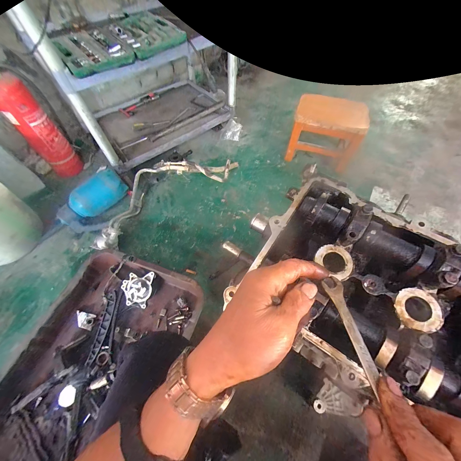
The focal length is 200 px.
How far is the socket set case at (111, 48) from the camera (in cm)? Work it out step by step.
Endpoints: (63, 62), (185, 32)
True size ≈ 44.6 cm
Size in the image = √((185 − 63)² + (62 − 32)²) = 126 px
Distance from the camera = focal length × true size / size in the image = 200 × 44.6 / 126 = 70.8 cm
